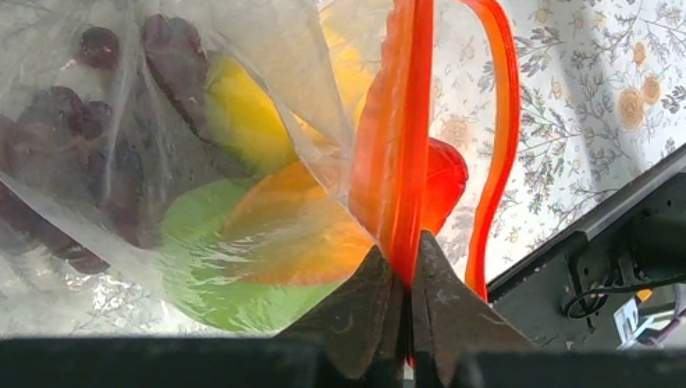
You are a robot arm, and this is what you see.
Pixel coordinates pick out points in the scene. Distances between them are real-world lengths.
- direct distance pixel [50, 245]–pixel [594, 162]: 0.419 m.
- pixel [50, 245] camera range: 0.299 m.
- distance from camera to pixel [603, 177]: 0.515 m.
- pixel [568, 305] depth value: 0.487 m.
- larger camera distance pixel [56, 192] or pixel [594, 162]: Pixel [594, 162].
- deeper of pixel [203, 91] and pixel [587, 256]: Pixel [587, 256].
